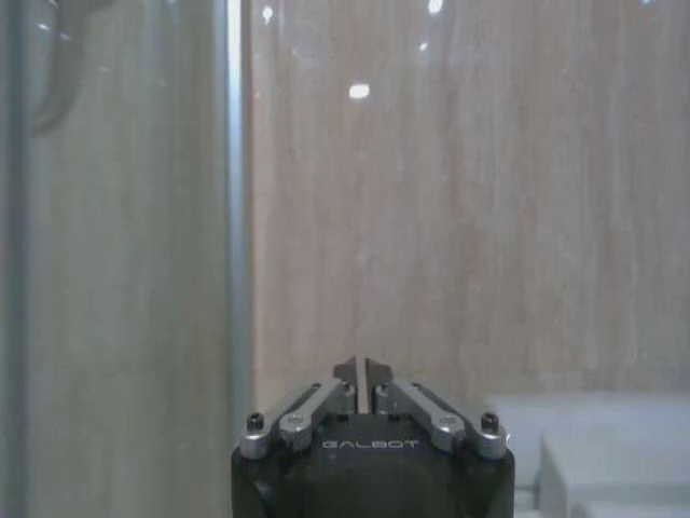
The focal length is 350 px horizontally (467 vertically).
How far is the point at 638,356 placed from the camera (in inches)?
22.40

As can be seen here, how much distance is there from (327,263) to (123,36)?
1.190 feet

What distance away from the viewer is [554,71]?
58.7 cm

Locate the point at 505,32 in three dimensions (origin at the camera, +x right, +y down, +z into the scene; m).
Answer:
(0.265, -0.299, 0.597)

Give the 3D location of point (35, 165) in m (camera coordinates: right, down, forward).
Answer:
(-0.548, -0.130, 0.602)

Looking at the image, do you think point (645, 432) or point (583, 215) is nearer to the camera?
point (645, 432)

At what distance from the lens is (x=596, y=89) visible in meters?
0.581

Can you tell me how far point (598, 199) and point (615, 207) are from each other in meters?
0.028

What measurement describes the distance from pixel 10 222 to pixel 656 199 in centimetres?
111.7

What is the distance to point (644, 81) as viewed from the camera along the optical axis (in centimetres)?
57.5

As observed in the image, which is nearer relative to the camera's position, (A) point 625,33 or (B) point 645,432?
(B) point 645,432

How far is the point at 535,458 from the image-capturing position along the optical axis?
39.4 centimetres

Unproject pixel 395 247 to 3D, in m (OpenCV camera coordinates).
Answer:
(0.076, -0.023, 0.600)

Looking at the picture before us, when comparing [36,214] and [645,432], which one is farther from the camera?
[36,214]

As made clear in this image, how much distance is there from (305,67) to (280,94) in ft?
0.185

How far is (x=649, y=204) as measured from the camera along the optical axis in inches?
22.48

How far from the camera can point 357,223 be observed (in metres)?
0.606

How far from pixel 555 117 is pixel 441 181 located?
0.678 feet

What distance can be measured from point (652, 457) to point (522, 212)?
319 mm

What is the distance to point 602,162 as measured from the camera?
578 millimetres

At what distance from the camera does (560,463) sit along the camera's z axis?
35.0cm
